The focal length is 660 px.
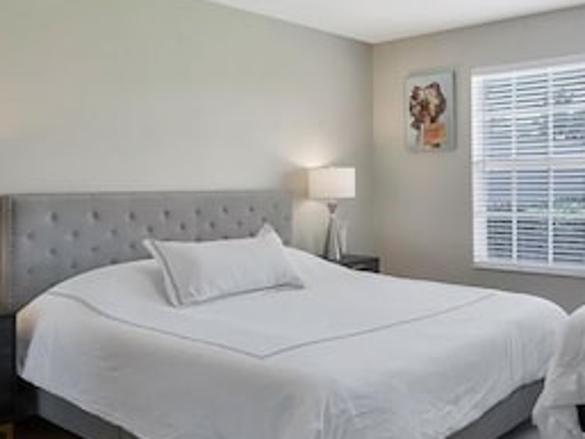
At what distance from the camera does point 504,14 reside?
4.64m

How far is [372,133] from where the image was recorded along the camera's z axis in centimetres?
570

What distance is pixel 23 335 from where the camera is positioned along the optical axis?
3.30 meters

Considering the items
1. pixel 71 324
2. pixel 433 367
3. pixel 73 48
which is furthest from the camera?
pixel 73 48

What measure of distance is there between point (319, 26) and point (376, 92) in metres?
0.90

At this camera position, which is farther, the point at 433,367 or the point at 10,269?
the point at 10,269

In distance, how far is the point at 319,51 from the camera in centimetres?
519

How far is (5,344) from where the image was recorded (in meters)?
3.15

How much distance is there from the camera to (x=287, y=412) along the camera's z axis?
2.05 metres

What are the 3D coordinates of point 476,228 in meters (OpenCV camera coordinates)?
(1.45, 0.07, 5.09)

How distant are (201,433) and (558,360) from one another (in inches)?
58.4

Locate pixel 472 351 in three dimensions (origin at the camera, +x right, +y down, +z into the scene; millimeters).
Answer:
(706, 510, 2570)

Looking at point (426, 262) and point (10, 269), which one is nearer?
point (10, 269)

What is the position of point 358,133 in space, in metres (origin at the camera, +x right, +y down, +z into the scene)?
(0.57, -0.74, 5.56)

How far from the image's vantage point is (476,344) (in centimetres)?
261

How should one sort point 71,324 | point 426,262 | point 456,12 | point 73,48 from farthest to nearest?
point 426,262 → point 456,12 → point 73,48 → point 71,324

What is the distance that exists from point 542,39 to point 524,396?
2.72m

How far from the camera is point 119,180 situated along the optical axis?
3.98 metres

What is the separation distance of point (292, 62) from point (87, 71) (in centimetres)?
167

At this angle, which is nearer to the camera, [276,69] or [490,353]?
[490,353]

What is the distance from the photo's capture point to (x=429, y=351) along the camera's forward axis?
2.44 meters

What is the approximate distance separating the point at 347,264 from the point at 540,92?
1.90m

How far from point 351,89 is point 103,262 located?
2.65 m
